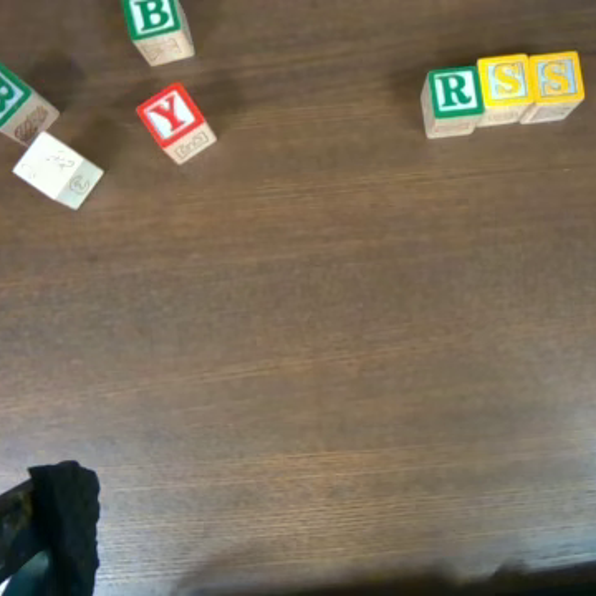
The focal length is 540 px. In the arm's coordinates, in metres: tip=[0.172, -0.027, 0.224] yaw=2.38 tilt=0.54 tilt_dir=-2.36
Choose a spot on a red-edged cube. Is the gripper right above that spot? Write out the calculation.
Red-edged cube: pixel (173, 118)
Spot straight below the gripper: (355, 385)
Offset right in the image: about -0.107 m
Offset up in the image: about 0.154 m
Image right, in the arm's axes = (cos(yaw), sin(yaw)) = (cos(2.38), sin(2.38)) = (-0.724, 0.690)
Image up, in the arm's axes = (-sin(yaw), cos(yaw)) = (-0.690, -0.724)
Move = offset right * image right + offset up * image up = -0.107 * (-0.724, 0.690) + 0.154 * (-0.690, -0.724) = (-0.029, -0.185) m
Target = tip + move = (0.172, -0.027) + (-0.029, -0.185) = (0.143, -0.212) m
Distance to move = sqrt((-0.029)^2 + (-0.185)^2) = 0.187 m
Lined up (within 0.02 m)? 0.187 >= 0.02, so no
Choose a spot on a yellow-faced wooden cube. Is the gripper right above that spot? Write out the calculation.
Yellow-faced wooden cube: pixel (504, 72)
Spot straight below the gripper: (355, 385)
Offset right in the image: about 0.086 m
Offset up in the image: about 0.185 m
Image right, in the arm's axes = (cos(yaw), sin(yaw)) = (cos(2.38), sin(2.38)) = (-0.724, 0.690)
Image up, in the arm's axes = (-sin(yaw), cos(yaw)) = (-0.690, -0.724)
Move = offset right * image right + offset up * image up = 0.086 * (-0.724, 0.690) + 0.185 * (-0.690, -0.724) = (-0.190, -0.075) m
Target = tip + move = (0.172, -0.027) + (-0.190, -0.075) = (-0.018, -0.102) m
Distance to move = sqrt((-0.190)^2 + (-0.075)^2) = 0.204 m
Lined up (within 0.02 m)? 0.204 >= 0.02, so no
